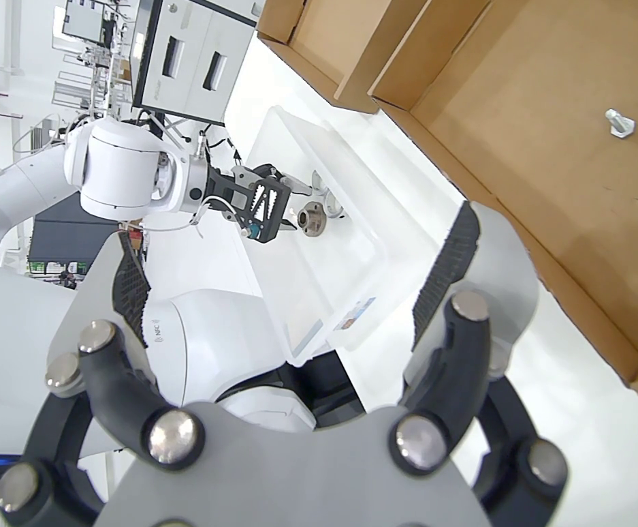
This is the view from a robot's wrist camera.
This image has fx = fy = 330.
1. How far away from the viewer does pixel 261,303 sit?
62.1 cm
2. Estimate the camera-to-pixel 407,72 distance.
31.7 cm
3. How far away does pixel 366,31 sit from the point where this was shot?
42.0 cm
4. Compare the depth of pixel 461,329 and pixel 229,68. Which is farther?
Pixel 229,68
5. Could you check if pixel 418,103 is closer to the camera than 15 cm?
Nope
